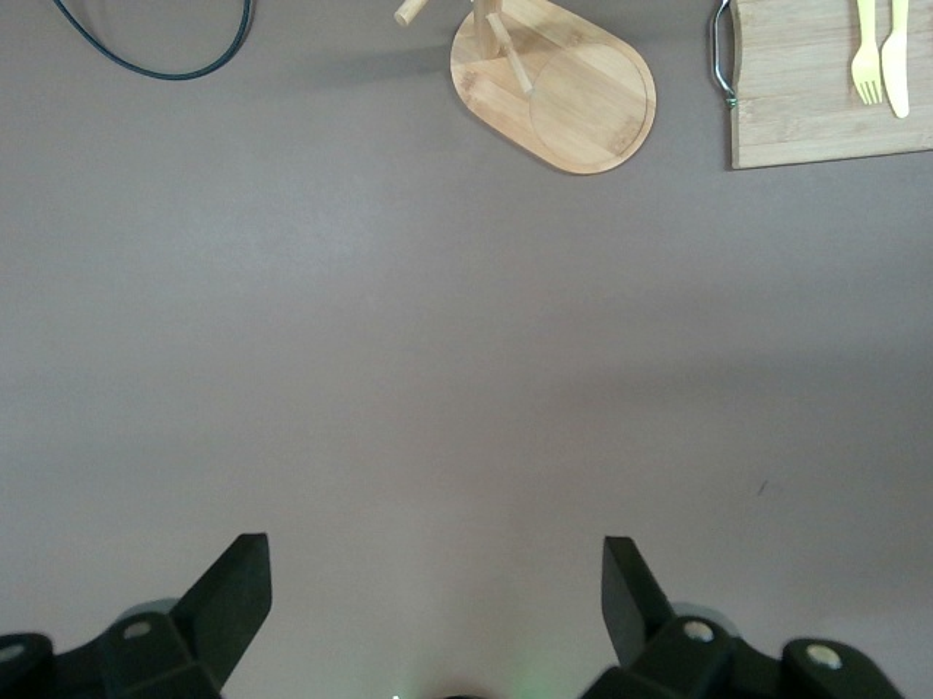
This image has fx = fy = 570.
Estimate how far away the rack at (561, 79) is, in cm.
57.8
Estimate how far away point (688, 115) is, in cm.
58.2
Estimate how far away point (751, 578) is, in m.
0.668
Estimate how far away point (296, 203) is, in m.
0.609
